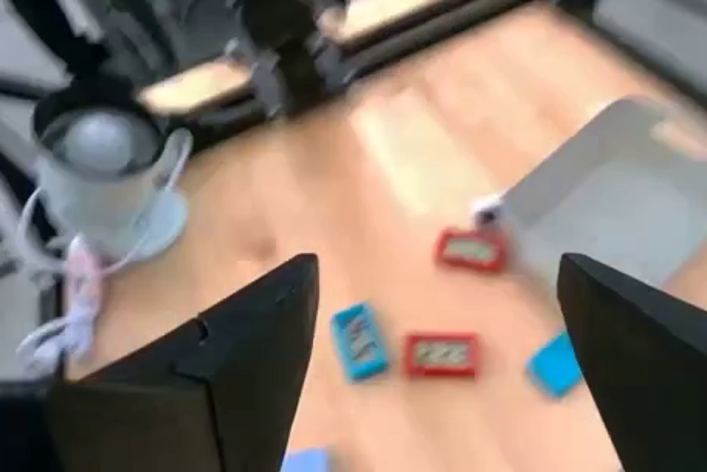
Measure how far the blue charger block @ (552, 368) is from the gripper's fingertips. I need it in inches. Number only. 13.3
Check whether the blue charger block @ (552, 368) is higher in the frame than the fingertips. no
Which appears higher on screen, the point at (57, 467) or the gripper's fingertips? the gripper's fingertips
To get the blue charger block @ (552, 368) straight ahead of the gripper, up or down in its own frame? down
